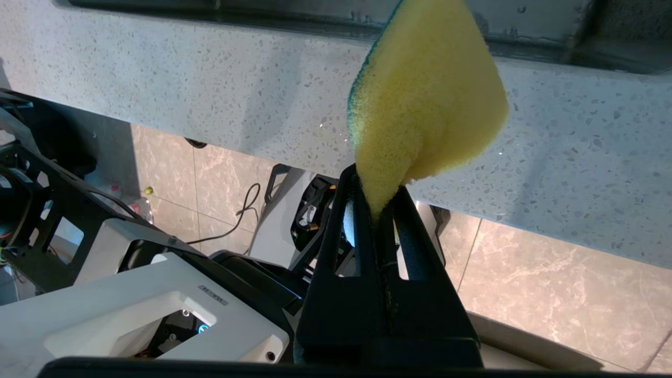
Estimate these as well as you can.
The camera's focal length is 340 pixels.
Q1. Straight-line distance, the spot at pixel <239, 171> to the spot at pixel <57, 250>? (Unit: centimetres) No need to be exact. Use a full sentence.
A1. As the crow flies, the spot at pixel <239, 171> to the spot at pixel <57, 250> is 102 cm.

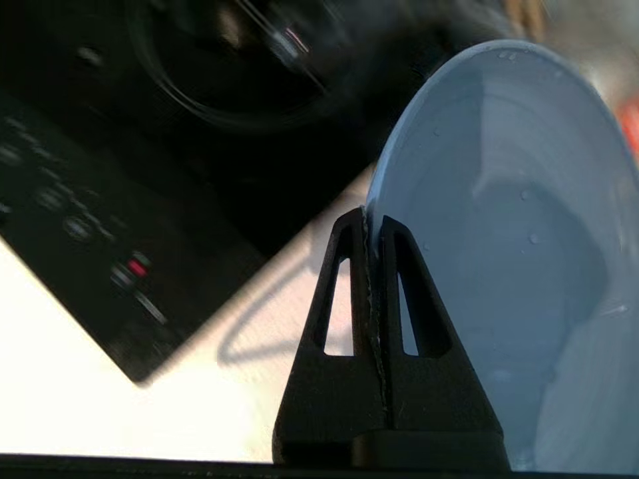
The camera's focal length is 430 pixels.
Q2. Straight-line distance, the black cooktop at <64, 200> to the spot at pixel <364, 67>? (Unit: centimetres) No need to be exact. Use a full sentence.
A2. As the crow flies, the black cooktop at <64, 200> to the spot at pixel <364, 67> is 24 cm.

